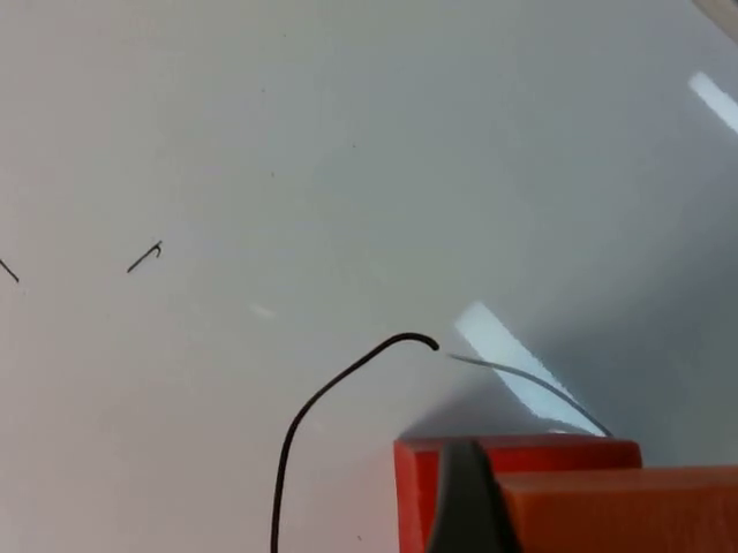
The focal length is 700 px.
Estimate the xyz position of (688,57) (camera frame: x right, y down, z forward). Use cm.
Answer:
(10.4, -7.6, 23.5)

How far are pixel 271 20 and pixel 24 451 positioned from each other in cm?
14.9

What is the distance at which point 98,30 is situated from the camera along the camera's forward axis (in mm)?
223

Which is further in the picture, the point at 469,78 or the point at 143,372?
the point at 469,78

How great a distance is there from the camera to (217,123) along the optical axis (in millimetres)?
219

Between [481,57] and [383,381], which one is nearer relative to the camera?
[383,381]

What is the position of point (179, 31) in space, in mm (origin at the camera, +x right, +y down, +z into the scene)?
(-61, -81, 224)

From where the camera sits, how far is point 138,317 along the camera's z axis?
0.681ft

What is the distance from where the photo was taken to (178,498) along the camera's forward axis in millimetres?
200

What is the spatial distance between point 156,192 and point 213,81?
40 millimetres

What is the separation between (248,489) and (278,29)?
14.2 centimetres

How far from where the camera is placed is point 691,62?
0.769 ft

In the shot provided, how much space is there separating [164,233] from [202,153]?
27mm

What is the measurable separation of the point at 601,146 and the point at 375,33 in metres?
0.08

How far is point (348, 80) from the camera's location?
225 millimetres

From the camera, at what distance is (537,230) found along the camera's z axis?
220mm

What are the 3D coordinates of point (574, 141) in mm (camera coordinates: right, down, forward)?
(64, -47, 226)

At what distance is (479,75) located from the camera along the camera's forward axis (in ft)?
0.75

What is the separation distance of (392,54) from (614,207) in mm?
85

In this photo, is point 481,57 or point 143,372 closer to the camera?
point 143,372

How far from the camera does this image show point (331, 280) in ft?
0.70
